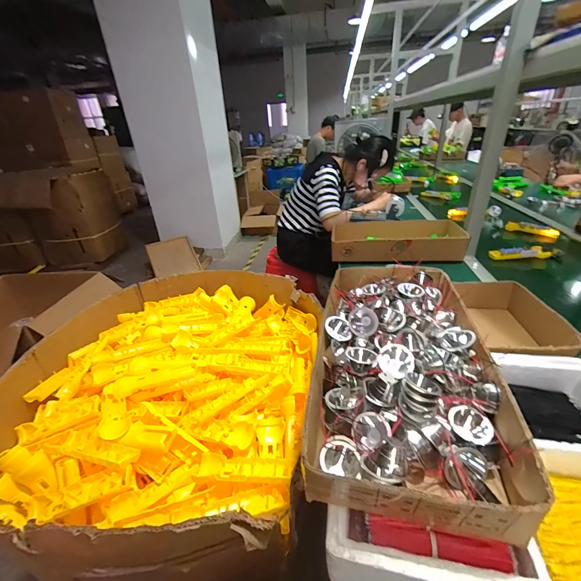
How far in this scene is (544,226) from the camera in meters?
1.084

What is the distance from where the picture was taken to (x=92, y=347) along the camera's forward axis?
702mm

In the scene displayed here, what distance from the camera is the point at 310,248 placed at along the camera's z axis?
1.584 metres

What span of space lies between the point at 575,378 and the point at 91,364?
89.2 centimetres

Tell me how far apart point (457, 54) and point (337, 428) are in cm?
253.3

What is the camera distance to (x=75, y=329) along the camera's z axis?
0.689 m

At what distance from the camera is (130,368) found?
2.067 ft

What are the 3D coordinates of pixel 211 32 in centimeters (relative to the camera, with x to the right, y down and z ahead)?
(-54.7, -179.4, 205.6)

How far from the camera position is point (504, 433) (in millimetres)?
319

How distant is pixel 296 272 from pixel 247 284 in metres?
0.857

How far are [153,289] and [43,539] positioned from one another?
615 millimetres

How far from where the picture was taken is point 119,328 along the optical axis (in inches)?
29.90

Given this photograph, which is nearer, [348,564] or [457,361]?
[348,564]

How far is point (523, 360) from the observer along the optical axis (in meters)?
0.478

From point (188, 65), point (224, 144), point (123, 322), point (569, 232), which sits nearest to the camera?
point (123, 322)

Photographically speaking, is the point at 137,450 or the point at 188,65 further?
the point at 188,65

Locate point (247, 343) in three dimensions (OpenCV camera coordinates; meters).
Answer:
(-0.106, 0.130, 0.733)

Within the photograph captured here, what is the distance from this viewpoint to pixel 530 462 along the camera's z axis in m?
0.273

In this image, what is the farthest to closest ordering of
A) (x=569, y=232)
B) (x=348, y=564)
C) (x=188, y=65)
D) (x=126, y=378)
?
(x=188, y=65), (x=569, y=232), (x=126, y=378), (x=348, y=564)

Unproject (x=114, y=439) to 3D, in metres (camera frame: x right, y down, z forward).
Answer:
(-0.298, 0.253, 0.500)

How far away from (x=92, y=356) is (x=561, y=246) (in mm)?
1416

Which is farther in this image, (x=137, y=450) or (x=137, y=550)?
(x=137, y=450)

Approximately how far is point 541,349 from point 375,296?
0.936 feet
